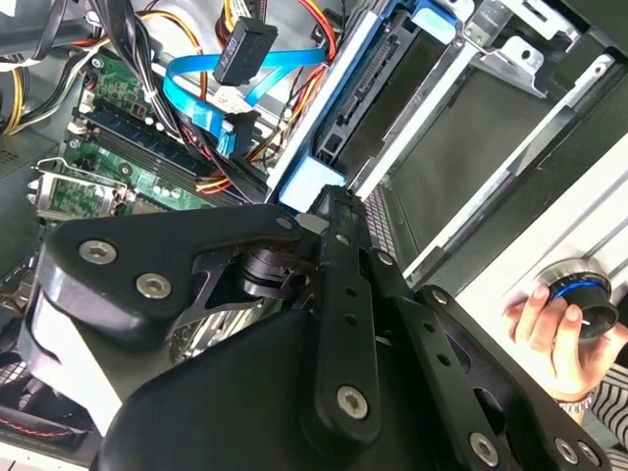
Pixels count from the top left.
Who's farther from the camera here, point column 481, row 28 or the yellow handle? Not in view
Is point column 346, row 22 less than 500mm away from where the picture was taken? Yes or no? Yes
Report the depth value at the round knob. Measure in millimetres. About 362mm
